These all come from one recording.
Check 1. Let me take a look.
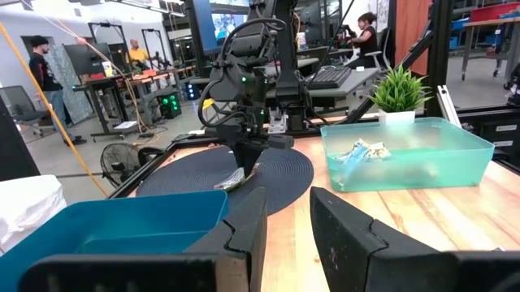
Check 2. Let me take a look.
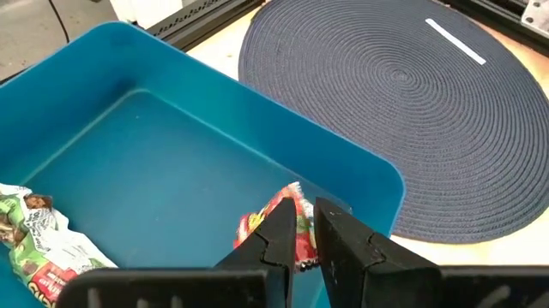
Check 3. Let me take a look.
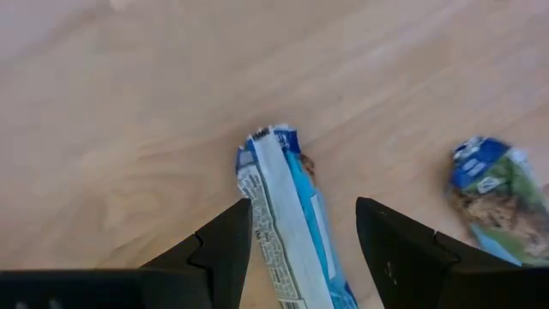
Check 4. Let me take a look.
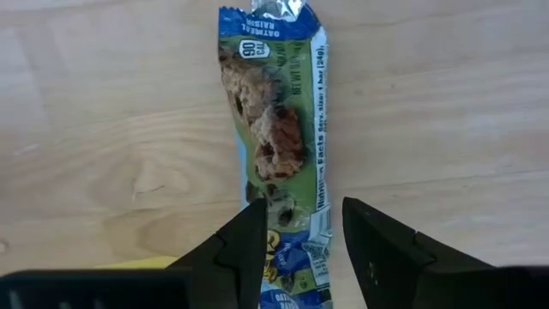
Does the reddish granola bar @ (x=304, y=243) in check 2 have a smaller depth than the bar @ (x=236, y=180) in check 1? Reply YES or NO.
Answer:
YES
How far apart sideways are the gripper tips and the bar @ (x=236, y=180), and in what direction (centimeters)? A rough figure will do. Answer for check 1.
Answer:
left 6 centimetres
